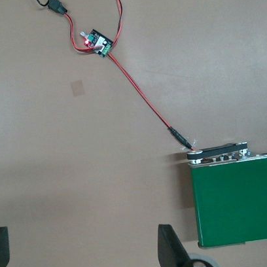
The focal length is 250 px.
forward distance from the gripper tips along the gripper's pointing direction to the dark-green conveyor belt at (249,198): 28.1 centimetres.
in-plane offset from the gripper axis to the small board at (100,41): Right by 0.9 centimetres and up by 21.6 centimetres.
the dark-green conveyor belt at (249,198) left-right relation to gripper: Right.
remaining stroke from the fingertips to the small board at (100,41): 34.9 centimetres.
